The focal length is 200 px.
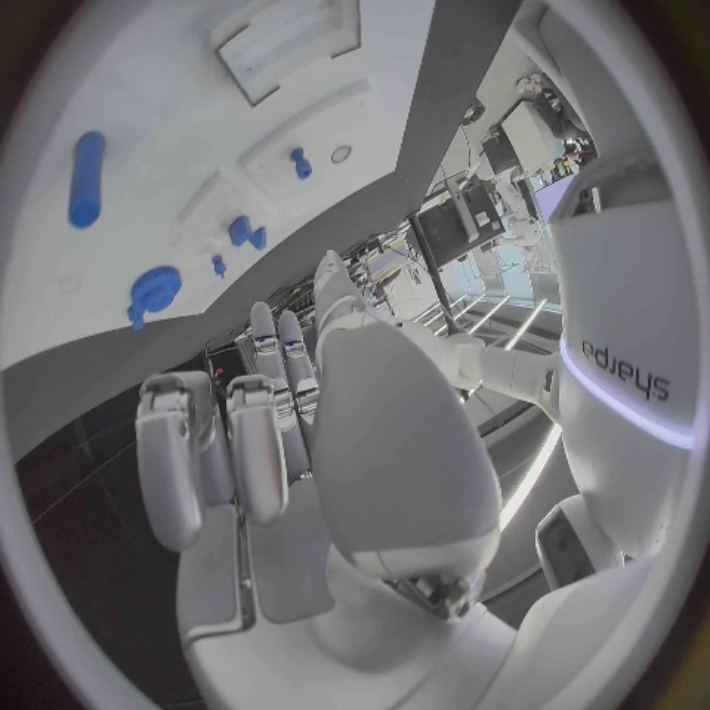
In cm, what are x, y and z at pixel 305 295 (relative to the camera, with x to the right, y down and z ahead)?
(-14.9, -16.3, 67.4)

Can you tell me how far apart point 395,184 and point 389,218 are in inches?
7.34

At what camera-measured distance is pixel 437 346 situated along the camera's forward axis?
15.93 inches

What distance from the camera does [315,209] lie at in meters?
0.252

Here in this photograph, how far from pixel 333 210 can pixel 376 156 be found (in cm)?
11.0

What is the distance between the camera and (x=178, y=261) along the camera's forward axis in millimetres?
157

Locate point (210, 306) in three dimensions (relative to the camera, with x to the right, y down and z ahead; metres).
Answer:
(-0.271, -0.074, 0.335)

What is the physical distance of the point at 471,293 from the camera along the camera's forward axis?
434.5cm

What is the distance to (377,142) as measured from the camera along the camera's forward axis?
0.173m

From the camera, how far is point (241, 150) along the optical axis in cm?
10.3

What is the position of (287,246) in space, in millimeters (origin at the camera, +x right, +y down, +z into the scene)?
(-106, -151, 321)

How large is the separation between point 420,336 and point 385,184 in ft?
0.787

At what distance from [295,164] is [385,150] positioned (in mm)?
121

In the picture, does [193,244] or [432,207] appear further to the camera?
[432,207]

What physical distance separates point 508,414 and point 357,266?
12.308 feet

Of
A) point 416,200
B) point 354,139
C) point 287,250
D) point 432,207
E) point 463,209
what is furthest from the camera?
point 432,207

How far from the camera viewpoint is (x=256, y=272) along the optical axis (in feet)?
1.129

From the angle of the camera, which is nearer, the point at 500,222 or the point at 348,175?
the point at 348,175

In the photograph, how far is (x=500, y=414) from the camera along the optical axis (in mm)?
2956

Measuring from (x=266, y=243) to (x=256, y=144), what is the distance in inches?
6.33

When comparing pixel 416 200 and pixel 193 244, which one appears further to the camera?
pixel 416 200

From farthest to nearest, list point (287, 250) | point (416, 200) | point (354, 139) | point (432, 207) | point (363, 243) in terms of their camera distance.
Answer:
1. point (432, 207)
2. point (363, 243)
3. point (416, 200)
4. point (287, 250)
5. point (354, 139)

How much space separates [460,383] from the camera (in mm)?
450
